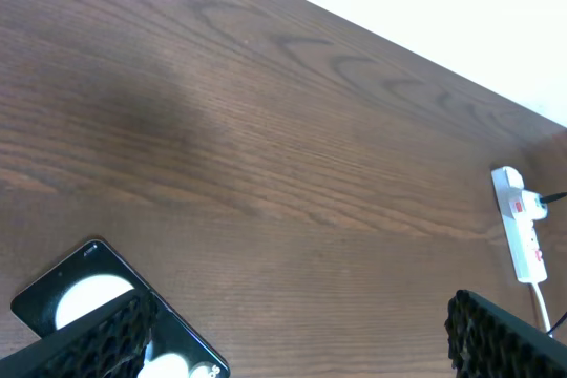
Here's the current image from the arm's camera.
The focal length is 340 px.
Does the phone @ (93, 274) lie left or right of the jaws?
Left.
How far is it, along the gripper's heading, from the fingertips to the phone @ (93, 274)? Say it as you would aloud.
Fourteen centimetres.
